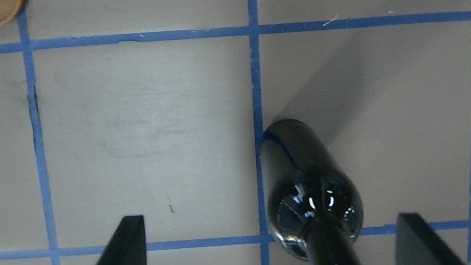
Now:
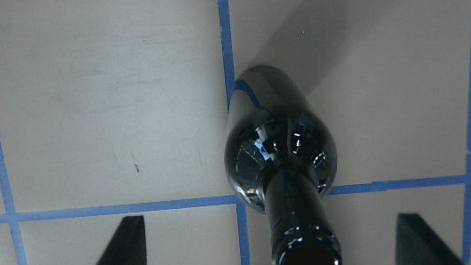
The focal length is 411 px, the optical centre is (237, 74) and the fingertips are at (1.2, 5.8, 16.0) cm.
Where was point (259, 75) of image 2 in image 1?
[289, 130]
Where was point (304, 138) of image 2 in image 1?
[336, 195]
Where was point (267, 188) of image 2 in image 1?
[308, 240]
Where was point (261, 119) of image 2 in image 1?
[298, 178]
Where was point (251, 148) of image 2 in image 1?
[291, 202]
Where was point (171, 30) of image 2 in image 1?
[208, 86]
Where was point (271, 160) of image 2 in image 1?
[311, 217]
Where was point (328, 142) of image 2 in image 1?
[355, 197]
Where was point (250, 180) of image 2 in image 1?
[291, 230]
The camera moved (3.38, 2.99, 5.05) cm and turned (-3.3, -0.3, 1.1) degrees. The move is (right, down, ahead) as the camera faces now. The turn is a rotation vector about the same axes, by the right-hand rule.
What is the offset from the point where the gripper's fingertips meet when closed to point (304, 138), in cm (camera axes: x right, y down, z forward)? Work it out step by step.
Same point in image 1: (336, 195)
Lens distortion: small
With the camera's turn undone = (336, 195) rotated by (3.3, 0.3, -1.1) degrees = (339, 168)
Shift in x = 339 - 304 = 35 px
Pixels from centre = 339 - 237 = 102 px
Depth = (focal length × move right - pixels from centre × move ahead) / shift = (411 × 3.38 - 102 × 5.05) / 35 = (1389.18 - 515.1) / 35 = 874.08 / 35 = 25.0 cm
Right of the camera = (x - centre x) × depth / focal length = (304 - 237) × 25.0 / 411 = 4.1 cm
Down from the camera = (y - centre y) × depth / focal length = (138 - 74) × 25.0 / 411 = 3.9 cm
Offset = (right, down, depth) - fingertips = (4.1, 3.9, 25.0) - (1.2, 5.8, 16.0) = (2.9, -1.9, 9.0) cm
Between the fingers? no
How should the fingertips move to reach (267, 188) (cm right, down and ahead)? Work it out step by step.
Same point in image 1: (308, 240)
Lens distortion: small
With the camera's turn undone = (308, 240) rotated by (3.3, 0.3, -1.1) degrees = (312, 212)
Shift in x = 312 - 267 = 45 px
Pixels from centre = 312 - 237 = 75 px
Depth = (focal length × move right - pixels from centre × move ahead) / shift = (411 × 3.38 - 75 × 5.05) / 45 = (1389.18 - 378.75) / 45 = 1010.43 / 45 = 22.5 cm
Right of the camera = (x - centre x) × depth / focal length = (267 - 237) × 22.5 / 411 = 1.6 cm
Down from the camera = (y - centre y) × depth / focal length = (188 - 74) × 22.5 / 411 = 6.2 cm
Offset = (right, down, depth) - fingertips = (1.6, 6.2, 22.5) - (1.2, 5.8, 16.0) = (0.4, 0.4, 6.5) cm
Between the fingers? no
